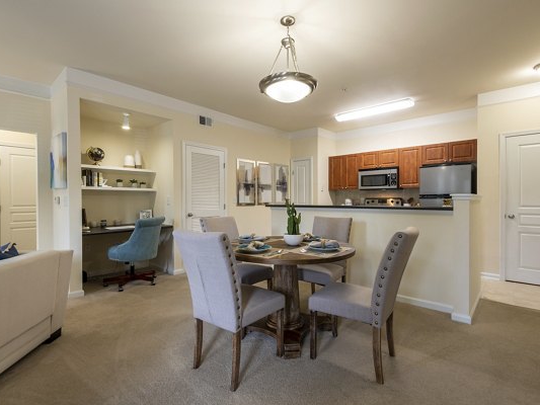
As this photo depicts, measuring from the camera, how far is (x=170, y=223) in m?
4.32

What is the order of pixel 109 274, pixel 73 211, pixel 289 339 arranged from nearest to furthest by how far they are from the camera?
pixel 289 339 → pixel 73 211 → pixel 109 274

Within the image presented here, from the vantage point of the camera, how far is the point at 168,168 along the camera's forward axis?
4.37 metres

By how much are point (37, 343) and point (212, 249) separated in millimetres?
1681

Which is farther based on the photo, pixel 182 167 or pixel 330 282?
pixel 182 167

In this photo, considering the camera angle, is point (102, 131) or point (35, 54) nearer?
point (35, 54)

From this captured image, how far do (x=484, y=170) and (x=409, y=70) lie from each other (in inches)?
75.7

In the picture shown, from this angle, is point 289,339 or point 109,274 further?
point 109,274

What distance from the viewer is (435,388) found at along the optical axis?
168 cm

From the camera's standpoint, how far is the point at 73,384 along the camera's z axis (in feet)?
5.86

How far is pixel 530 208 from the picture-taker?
365 cm

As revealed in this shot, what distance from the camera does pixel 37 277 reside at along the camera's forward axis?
2052mm

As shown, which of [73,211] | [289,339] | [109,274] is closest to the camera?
[289,339]

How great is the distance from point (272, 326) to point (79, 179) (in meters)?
2.86

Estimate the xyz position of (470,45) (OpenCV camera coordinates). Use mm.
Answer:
(1967, -1544, 2723)

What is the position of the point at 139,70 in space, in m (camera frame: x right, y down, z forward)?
(-1.52, -1.54, 3.33)

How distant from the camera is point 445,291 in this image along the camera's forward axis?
9.23 ft

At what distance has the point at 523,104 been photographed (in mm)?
3684

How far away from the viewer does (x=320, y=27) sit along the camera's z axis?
2.48 m

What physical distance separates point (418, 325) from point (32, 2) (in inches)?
162

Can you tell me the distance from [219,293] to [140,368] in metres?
0.83

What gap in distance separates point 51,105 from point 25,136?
1312 millimetres

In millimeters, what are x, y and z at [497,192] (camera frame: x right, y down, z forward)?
(3182, -135, 3868)
